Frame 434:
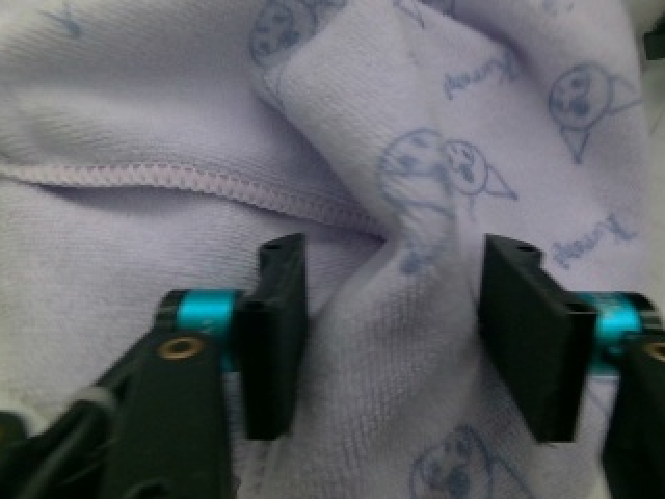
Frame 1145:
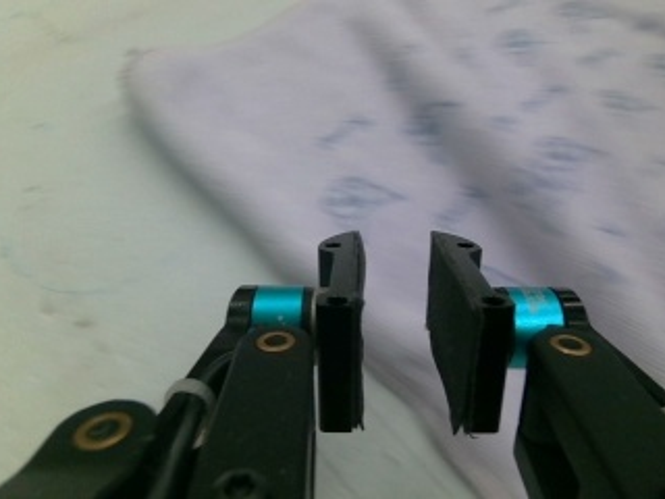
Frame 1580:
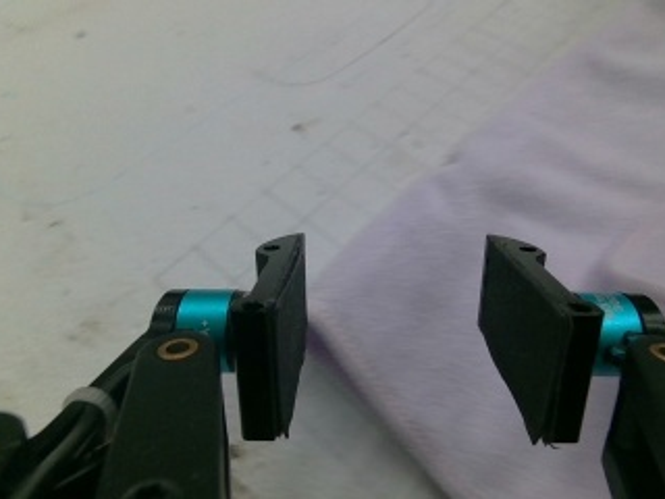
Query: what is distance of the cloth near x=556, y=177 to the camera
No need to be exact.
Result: Approx. 20 cm.
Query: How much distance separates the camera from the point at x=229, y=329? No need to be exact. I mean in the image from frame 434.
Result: Approx. 8 cm.
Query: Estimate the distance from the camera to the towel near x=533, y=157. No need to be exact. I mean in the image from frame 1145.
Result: Approx. 19 cm.
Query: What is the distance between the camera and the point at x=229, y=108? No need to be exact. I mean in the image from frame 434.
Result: Approx. 12 cm.
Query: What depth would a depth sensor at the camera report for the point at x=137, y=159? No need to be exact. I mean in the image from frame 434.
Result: Approx. 11 cm.
